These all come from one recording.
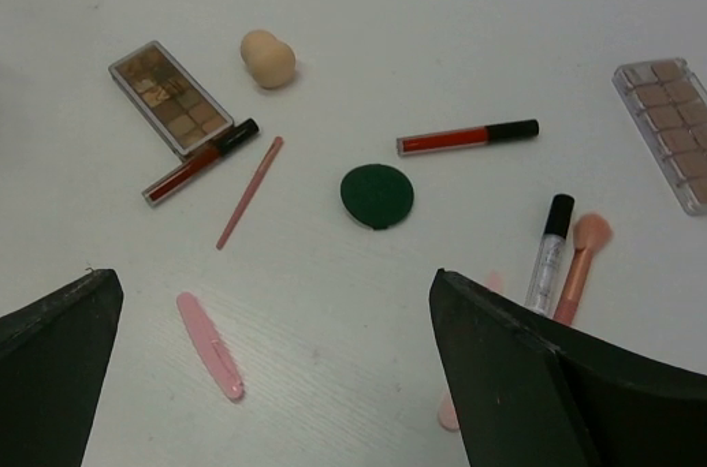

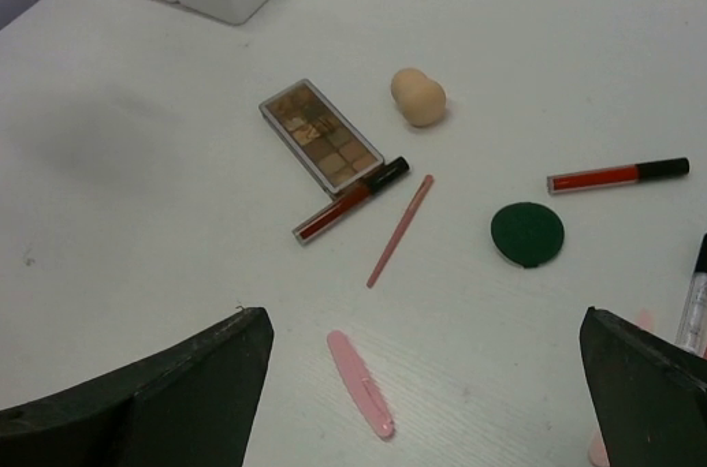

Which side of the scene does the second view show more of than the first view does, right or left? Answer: Left
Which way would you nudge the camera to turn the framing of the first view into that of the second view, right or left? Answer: Left
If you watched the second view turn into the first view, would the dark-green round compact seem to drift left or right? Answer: Left
